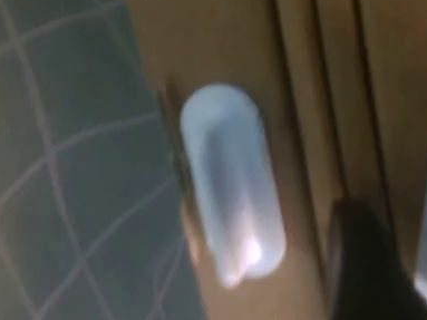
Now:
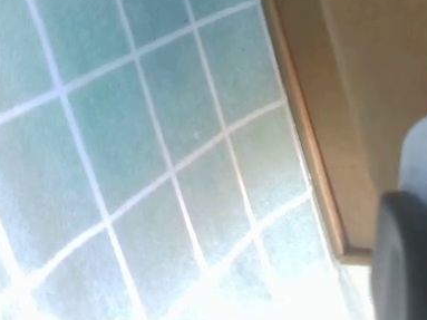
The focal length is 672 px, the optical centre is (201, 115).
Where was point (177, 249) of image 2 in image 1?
out of view
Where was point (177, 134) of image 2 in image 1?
out of view
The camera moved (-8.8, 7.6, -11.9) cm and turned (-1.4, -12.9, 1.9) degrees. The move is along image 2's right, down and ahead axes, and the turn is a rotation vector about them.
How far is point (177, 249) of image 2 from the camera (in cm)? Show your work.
Same point in image 1: out of view, so can't triangulate
Depth by eye: about 26.5 cm
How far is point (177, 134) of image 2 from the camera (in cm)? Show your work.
Same point in image 1: out of view, so can't triangulate
Depth by eye: about 27.1 cm
